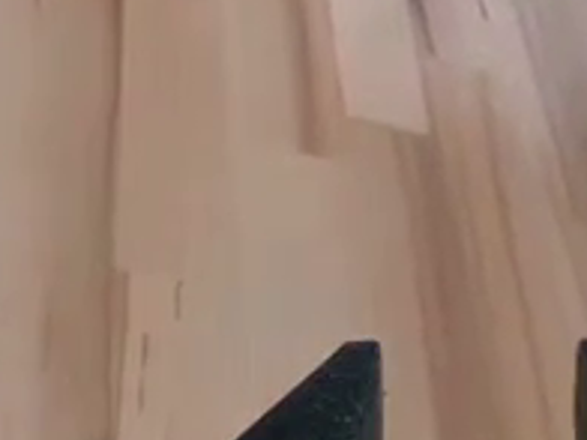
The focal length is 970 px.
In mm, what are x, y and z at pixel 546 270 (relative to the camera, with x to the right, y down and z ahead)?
(108, 22, 401)

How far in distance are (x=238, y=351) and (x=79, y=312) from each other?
0.168 ft

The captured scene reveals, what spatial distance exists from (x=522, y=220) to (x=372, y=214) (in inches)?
3.02

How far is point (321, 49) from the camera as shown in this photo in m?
0.418

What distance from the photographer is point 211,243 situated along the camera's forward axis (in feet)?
1.105

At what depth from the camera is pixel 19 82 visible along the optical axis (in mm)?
342

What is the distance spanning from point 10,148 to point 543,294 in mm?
212

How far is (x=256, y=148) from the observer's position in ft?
1.216

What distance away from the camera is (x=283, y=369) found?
0.321 m

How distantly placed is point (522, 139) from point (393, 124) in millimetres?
71

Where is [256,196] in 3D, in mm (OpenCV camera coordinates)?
(-12, -9, 357)

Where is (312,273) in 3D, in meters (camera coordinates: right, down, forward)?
(0.008, 0.019, 0.348)

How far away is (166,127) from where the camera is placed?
0.358 meters

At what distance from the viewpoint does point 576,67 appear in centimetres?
50.0

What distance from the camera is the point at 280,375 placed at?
31.9cm

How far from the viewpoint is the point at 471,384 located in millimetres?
350

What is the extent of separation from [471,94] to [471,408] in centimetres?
16.5

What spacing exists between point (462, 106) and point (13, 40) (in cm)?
19.6
